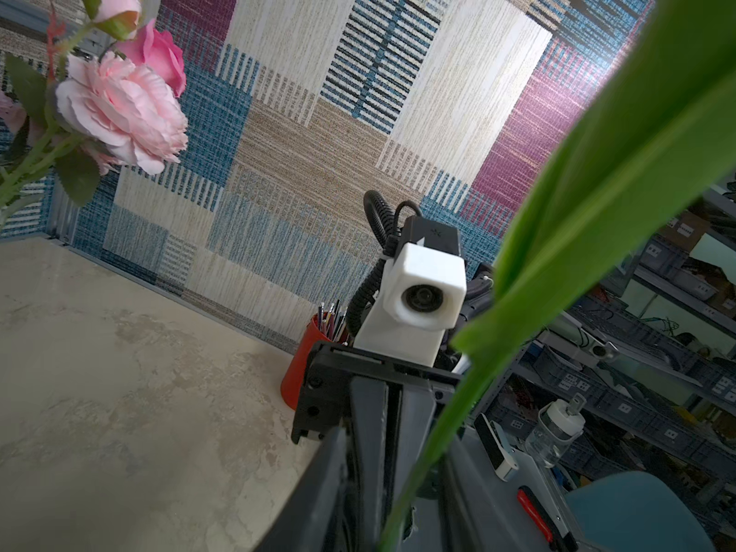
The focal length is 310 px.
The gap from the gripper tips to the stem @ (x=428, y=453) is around 1.2 cm.
